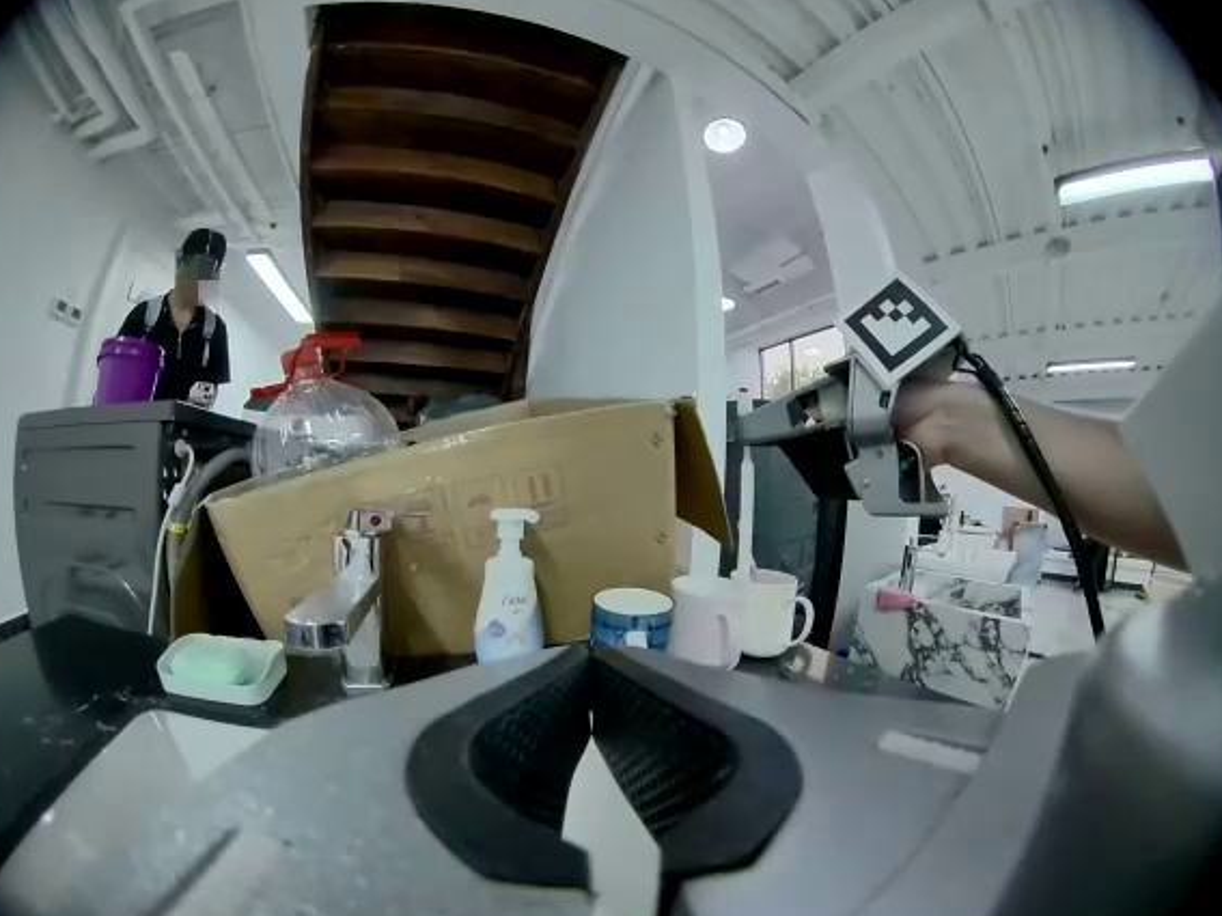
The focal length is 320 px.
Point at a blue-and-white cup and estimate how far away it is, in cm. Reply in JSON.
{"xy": [632, 615], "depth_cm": 25.5}
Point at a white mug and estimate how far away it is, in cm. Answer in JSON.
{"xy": [770, 615], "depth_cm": 33.2}
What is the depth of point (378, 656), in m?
0.248
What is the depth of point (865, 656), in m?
0.678
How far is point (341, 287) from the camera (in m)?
1.356
